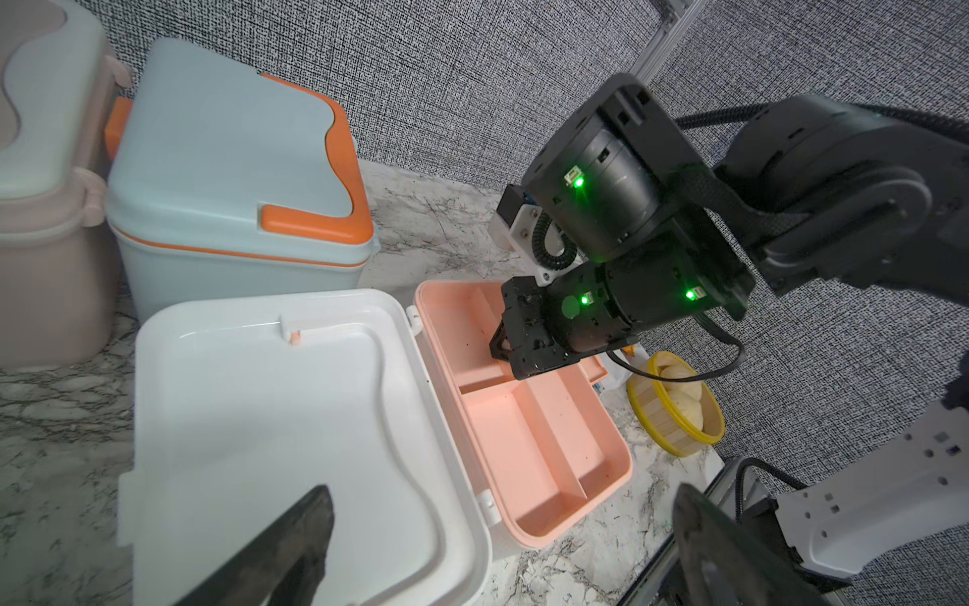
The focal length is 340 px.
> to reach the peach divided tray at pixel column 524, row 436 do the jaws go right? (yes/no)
Yes
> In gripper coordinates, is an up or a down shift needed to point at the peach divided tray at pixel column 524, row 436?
Down
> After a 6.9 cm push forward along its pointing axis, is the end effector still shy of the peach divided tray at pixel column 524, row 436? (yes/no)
Yes
